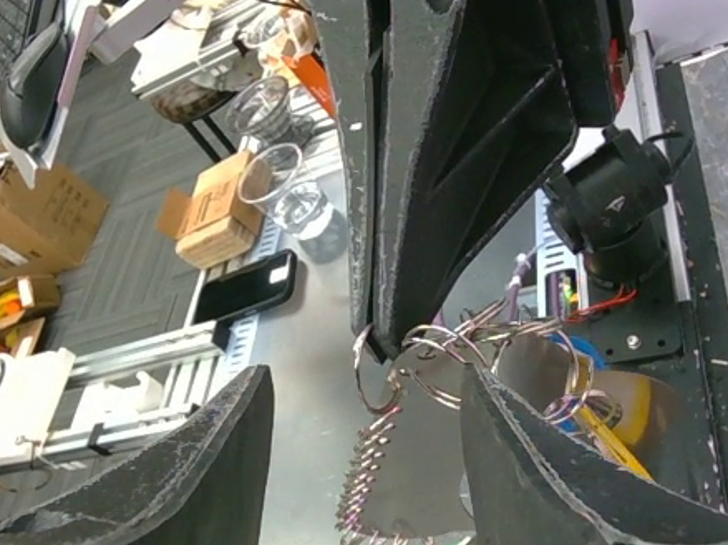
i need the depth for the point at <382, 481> Roughly 17.3cm
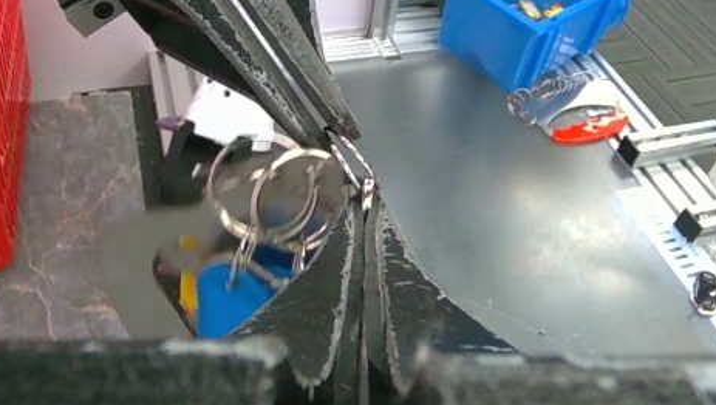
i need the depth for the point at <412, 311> Roughly 8.9cm
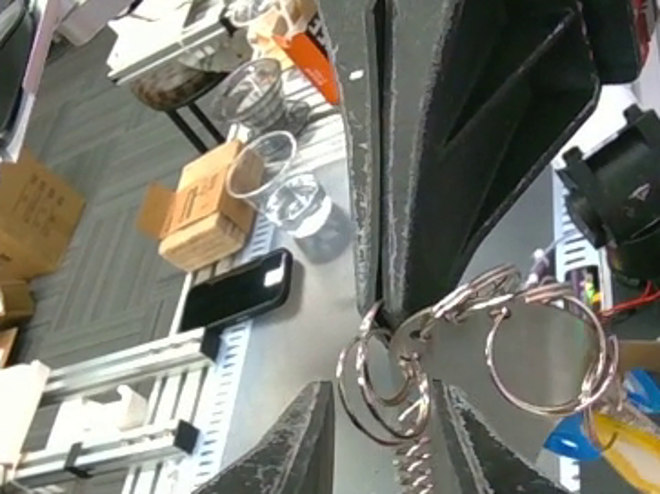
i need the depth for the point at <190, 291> Roughly 93.0cm
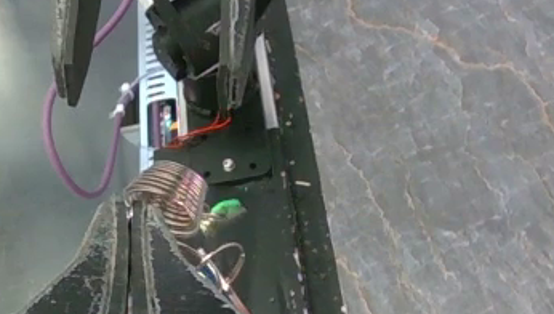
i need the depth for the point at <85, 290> Roughly 9.4cm
